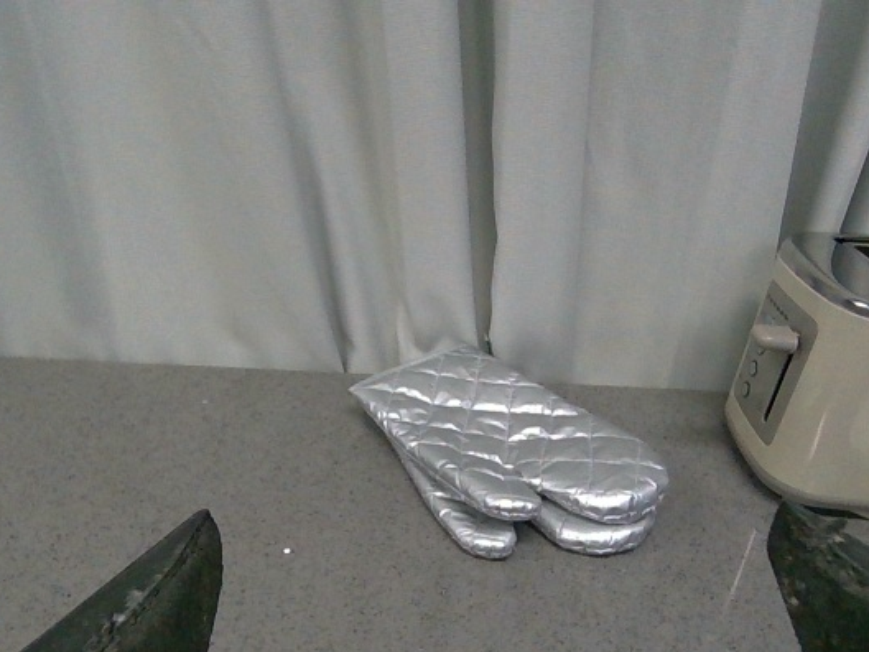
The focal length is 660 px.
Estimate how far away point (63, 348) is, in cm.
71.1
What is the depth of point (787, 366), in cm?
50.6
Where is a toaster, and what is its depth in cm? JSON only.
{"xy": [841, 394], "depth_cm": 47.2}
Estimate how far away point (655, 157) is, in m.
0.570
